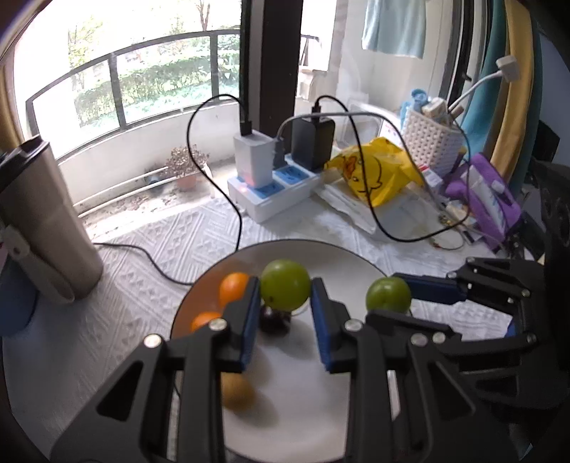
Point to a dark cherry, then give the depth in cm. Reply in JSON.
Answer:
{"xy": [274, 321], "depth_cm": 14.0}

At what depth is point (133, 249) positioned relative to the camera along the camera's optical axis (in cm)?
20.6

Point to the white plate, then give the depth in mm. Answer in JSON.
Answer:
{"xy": [321, 392], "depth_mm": 122}

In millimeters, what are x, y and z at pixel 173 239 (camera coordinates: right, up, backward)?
(-122, -11, -221)

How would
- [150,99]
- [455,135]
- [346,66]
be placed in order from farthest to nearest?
[346,66] → [150,99] → [455,135]

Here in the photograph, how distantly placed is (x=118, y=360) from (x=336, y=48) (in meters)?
2.21

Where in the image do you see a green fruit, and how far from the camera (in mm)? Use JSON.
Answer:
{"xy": [285, 289], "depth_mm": 109}

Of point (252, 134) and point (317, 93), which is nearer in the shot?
point (252, 134)

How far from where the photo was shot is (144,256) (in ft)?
0.66

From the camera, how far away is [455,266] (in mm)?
206

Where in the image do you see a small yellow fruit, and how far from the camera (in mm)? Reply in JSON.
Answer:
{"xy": [236, 390], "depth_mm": 104}

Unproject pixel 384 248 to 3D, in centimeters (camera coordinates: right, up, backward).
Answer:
(11.2, -2.1, -22.4)

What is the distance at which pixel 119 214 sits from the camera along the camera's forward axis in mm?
1251

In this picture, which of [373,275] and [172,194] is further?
[172,194]

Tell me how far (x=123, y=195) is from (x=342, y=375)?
180.3 cm

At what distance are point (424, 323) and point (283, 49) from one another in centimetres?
34.2

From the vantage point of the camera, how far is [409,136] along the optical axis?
309 millimetres

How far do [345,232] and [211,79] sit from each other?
1750mm

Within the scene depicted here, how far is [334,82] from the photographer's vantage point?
1.69m

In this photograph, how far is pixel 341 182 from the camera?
0.27m

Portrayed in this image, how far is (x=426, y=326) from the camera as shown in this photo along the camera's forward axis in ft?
0.29
